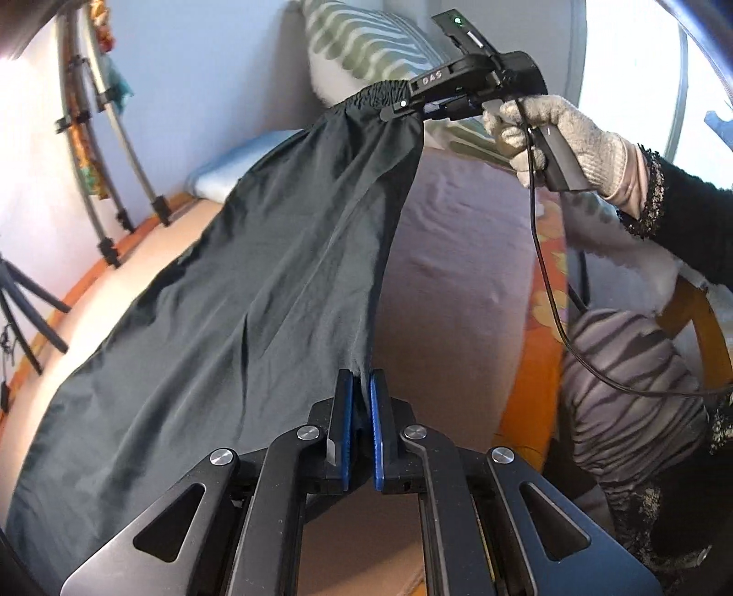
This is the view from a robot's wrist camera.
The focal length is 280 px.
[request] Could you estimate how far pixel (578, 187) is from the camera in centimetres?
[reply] 15.9
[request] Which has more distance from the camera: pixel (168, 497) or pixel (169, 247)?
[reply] pixel (169, 247)
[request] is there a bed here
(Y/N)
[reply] Y
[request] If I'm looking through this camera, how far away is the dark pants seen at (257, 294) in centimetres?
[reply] 21.1
